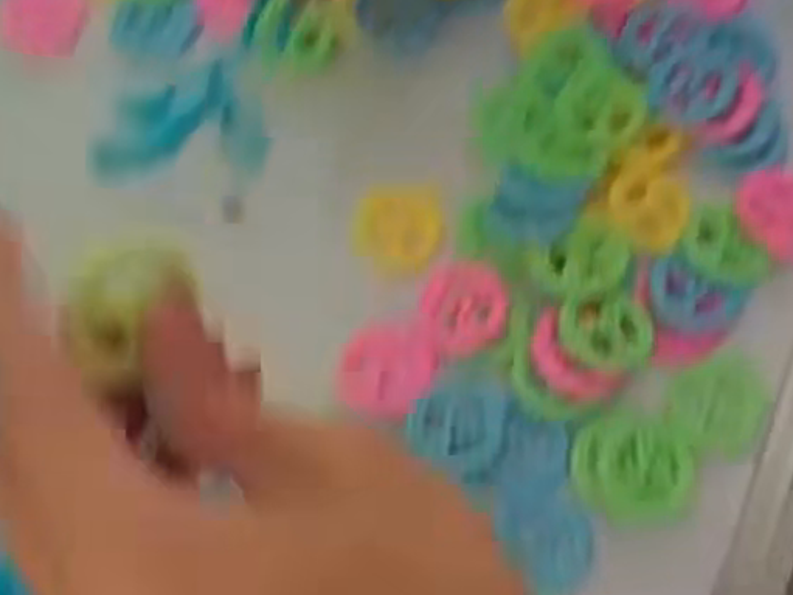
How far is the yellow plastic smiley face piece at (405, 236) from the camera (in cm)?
36.1
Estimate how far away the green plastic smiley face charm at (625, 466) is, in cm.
32.7
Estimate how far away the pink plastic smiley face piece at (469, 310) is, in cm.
34.8
